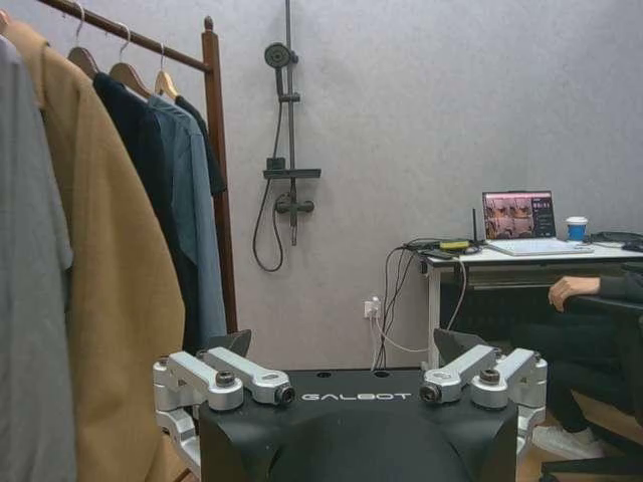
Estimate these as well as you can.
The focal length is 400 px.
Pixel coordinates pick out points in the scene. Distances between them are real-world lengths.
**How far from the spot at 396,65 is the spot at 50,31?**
That's roughly 167.0 cm.

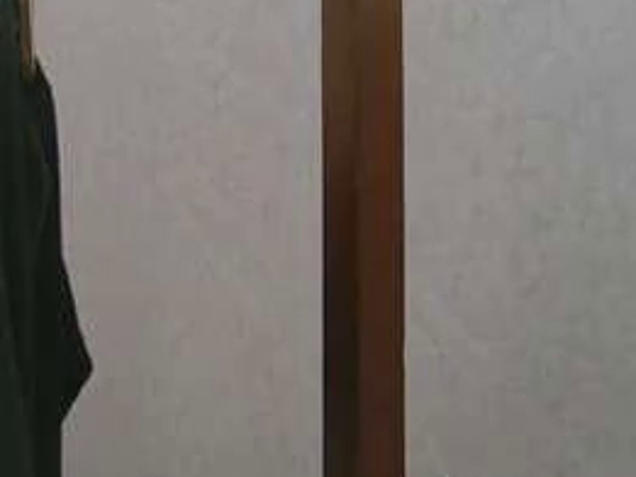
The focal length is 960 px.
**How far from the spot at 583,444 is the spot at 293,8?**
That's roughly 83.6 cm.

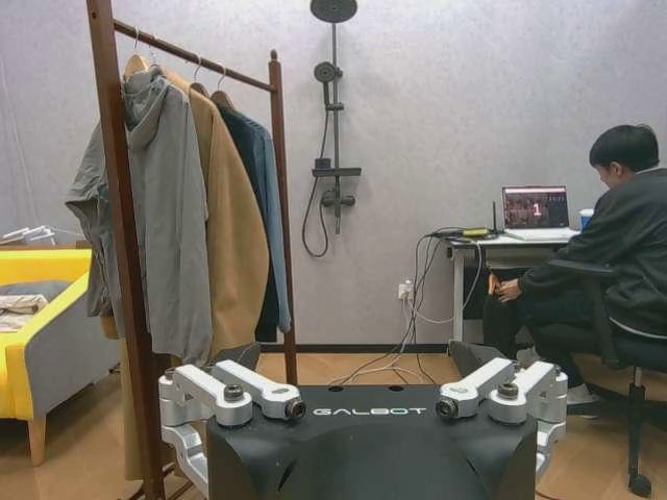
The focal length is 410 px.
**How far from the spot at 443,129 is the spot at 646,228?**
That's roughly 120.8 cm.

